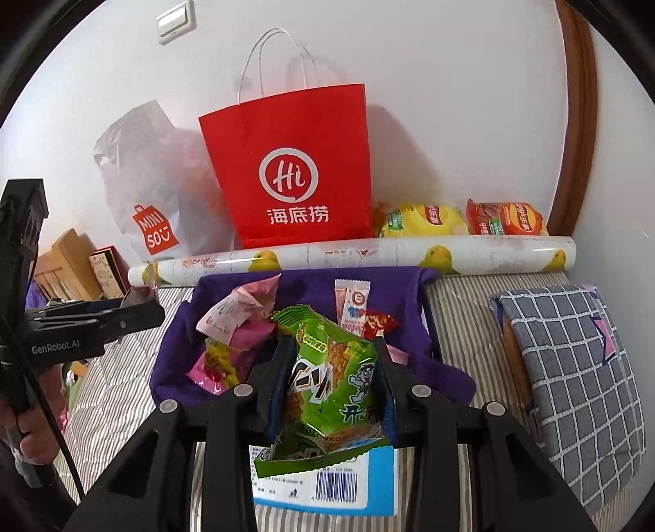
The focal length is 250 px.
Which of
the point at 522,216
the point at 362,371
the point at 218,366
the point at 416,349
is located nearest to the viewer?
the point at 362,371

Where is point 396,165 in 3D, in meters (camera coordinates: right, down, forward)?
(0.118, -0.210, 0.425)

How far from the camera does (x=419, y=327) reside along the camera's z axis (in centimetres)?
29.3

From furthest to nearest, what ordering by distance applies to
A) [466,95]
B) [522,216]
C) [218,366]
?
[522,216] → [466,95] → [218,366]

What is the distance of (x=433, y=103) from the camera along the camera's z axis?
13.25 inches

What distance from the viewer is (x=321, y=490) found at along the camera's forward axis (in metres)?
0.138

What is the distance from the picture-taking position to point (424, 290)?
1.004 ft

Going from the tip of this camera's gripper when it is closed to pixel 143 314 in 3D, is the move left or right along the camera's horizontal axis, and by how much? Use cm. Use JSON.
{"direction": "left", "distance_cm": 13.2}

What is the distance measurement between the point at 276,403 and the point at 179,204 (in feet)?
1.236

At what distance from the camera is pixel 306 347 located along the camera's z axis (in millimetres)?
98

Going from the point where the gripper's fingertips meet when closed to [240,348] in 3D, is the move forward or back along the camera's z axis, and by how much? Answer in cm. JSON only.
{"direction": "forward", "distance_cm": 11.3}

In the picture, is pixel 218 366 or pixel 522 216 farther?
pixel 522 216

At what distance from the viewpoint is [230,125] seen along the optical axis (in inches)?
10.75

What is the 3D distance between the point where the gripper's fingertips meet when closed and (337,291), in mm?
116

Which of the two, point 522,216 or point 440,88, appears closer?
point 440,88

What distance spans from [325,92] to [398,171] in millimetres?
231

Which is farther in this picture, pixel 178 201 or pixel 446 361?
pixel 178 201

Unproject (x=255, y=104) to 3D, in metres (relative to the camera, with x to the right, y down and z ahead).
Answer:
(-0.097, -0.221, 0.254)

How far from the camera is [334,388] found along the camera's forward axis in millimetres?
87

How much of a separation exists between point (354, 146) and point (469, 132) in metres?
0.257

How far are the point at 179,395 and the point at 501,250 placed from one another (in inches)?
18.55

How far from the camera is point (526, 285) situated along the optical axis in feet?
1.087

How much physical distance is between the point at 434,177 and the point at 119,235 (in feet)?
2.827

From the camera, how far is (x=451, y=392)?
19.8cm

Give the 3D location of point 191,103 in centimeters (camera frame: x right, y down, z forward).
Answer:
(-27.1, -33.8, 34.3)

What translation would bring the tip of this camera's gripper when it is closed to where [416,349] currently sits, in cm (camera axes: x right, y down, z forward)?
(9.3, 4.3, 13.6)

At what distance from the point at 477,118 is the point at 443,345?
0.403 m
